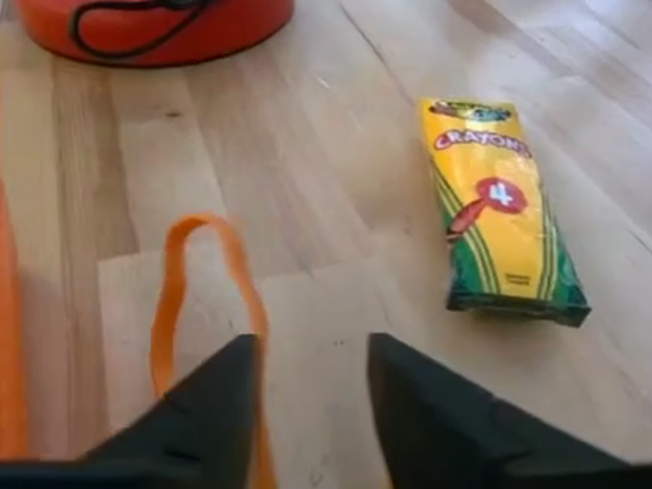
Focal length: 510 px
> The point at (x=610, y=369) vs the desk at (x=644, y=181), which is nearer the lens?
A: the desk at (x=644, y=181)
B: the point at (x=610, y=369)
B: the point at (x=610, y=369)
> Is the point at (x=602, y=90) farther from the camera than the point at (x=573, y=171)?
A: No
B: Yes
B: Yes
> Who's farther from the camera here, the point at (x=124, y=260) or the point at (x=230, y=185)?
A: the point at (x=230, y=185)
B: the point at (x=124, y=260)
A: the point at (x=230, y=185)
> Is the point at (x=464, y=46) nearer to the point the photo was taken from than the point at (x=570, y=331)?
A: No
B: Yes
A: No
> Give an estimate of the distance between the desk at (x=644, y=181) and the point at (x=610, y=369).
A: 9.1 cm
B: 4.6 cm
A: 9.1 cm
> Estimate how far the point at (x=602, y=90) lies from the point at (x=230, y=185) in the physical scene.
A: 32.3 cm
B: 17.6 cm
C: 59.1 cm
B: 17.6 cm
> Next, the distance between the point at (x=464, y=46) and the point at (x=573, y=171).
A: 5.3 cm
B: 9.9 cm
B: 9.9 cm
